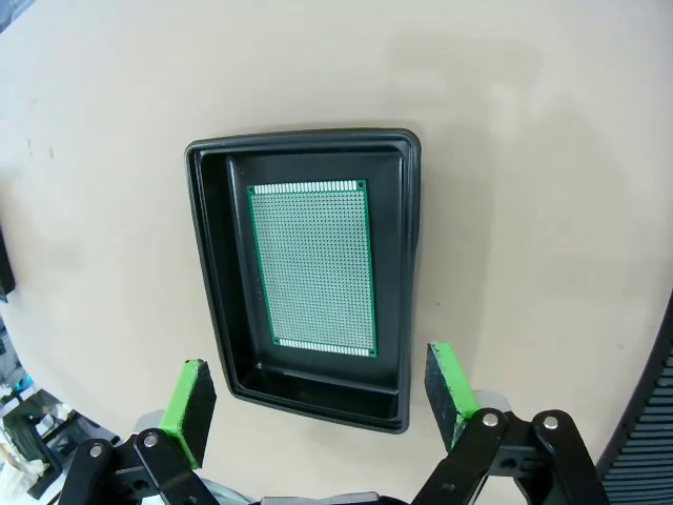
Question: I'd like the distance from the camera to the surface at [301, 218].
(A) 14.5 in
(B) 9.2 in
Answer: B

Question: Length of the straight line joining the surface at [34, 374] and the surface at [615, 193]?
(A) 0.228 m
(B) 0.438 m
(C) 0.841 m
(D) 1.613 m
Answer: C

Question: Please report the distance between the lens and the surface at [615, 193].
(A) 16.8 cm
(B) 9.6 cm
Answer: A

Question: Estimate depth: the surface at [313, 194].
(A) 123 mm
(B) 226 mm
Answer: B

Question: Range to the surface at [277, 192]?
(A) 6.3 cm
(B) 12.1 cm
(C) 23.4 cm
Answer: C

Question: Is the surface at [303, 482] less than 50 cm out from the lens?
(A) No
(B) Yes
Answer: B

